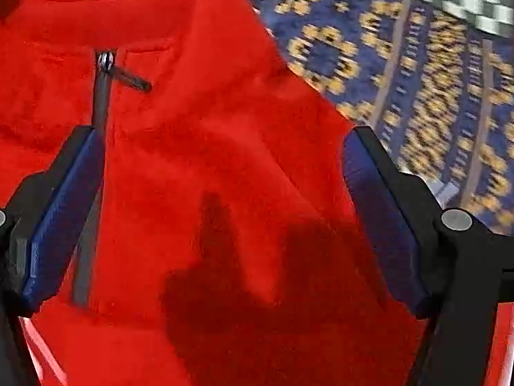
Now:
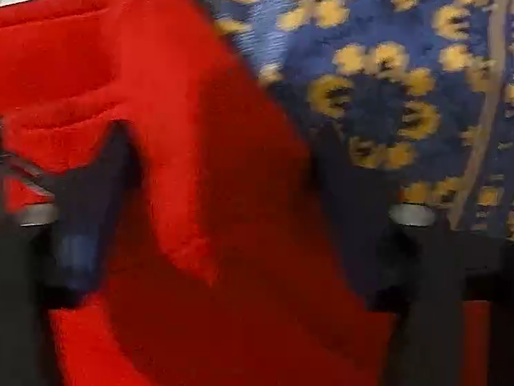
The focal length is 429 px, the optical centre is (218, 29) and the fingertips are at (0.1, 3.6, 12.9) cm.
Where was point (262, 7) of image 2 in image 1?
[266, 1]
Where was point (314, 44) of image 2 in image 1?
[291, 21]
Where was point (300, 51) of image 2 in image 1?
[284, 24]
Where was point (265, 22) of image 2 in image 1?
[267, 8]
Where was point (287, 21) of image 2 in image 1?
[279, 9]
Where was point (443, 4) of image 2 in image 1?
[365, 11]
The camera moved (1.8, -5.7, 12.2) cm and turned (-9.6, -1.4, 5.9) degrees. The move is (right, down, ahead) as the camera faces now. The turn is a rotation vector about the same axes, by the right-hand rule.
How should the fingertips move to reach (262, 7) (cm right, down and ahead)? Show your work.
Same point in image 1: (266, 1)
Lens distortion: small
Corrected for the turn = (266, 1) rotated by (9.6, 1.4, -5.9) degrees = (271, -78)
Shift in y = -78 - 7 = -85 px
Pixels from centre = -78 - 29 = -107 px
Depth = (focal length · move down - pixels from centre · move ahead) / shift = (429 · (-5.7) - (-107) · 12.2) / (-85) = (-2445.3 - (-1305.4)) / (-85) = -1139.9 / (-85) = 13.4 cm
Right of the camera = (x - centre x) · depth / focal length = (262 - 218) · 13.4 / 429 = 1.4 cm
Down from the camera = (y - centre y) · depth / focal length = (7 - 29) · 13.4 / 429 = -0.7 cm
Offset = (right, down, depth) - fingertips = (1.4, -0.7, 13.4) - (0.1, 3.6, 12.9) = (1.3, -4.3, 0.5) cm
Would closing now pinch that exact spot? no
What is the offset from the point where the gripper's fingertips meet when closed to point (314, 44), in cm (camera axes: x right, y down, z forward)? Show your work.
Same point in image 1: (291, 21)
Lens distortion: small
Corrected for the turn = (291, 21) rotated by (9.6, 1.4, -5.9) degrees = (298, -60)
Shift in y = -60 - 44 = -104 px
Pixels from centre = -60 - 29 = -89 px
Depth = (focal length · move down - pixels from centre · move ahead) / shift = (429 · (-5.7) - (-89) · 12.2) / (-104) = (-2445.3 - (-1085.8)) / (-104) = -1359.5 / (-104) = 13.1 cm
Right of the camera = (x - centre x) · depth / focal length = (314 - 218) · 13.1 / 429 = 2.9 cm
Down from the camera = (y - centre y) · depth / focal length = (44 - 29) · 13.1 / 429 = 0.5 cm
Offset = (right, down, depth) - fingertips = (2.9, 0.5, 13.1) - (0.1, 3.6, 12.9) = (2.8, -3.1, 0.2) cm
Would closing now pinch that exact spot? no
